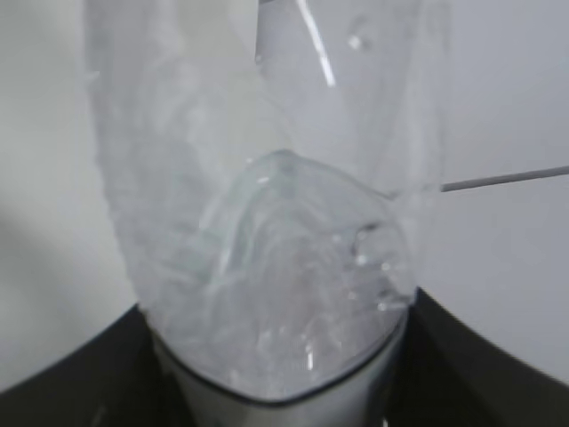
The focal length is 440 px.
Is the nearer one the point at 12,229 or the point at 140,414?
the point at 140,414

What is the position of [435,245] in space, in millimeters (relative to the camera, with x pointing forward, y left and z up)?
(351, -119, -39)

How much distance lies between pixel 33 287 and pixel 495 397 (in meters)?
0.201

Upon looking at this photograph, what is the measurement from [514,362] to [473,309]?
10.92 inches

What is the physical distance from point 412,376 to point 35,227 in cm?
18.9

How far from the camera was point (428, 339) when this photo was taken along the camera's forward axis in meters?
0.080

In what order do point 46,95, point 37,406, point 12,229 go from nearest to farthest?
1. point 37,406
2. point 12,229
3. point 46,95

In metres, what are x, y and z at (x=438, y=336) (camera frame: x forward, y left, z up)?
(0.080, -0.028, -0.026)

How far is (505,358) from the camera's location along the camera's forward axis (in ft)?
0.241

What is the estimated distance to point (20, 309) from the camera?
19.3 cm

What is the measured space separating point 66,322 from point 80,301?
0.044 ft

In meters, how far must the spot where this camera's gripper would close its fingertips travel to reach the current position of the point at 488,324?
0.255

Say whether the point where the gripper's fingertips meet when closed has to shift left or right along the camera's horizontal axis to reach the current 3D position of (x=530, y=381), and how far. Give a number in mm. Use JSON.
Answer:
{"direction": "right", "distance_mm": 38}

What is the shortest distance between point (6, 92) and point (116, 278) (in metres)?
0.112

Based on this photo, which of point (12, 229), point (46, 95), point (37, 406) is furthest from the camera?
point (46, 95)

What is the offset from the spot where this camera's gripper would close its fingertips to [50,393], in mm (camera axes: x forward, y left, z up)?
(-57, 33, -3)

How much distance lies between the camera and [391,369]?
9.7 cm

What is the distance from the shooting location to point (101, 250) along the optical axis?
0.806ft

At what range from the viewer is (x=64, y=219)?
0.225 meters

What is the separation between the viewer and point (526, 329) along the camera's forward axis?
1.036ft

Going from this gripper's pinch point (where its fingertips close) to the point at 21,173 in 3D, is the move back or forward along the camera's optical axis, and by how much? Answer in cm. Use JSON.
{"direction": "forward", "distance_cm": 8.5}

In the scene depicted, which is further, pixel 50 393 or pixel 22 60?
pixel 22 60

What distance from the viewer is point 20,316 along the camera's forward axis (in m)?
0.193

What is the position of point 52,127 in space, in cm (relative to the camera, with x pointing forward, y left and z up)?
(22.8, 12.1, 3.6)

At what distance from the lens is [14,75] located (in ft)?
0.692

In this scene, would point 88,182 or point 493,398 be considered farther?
point 88,182

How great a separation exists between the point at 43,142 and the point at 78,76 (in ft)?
0.175
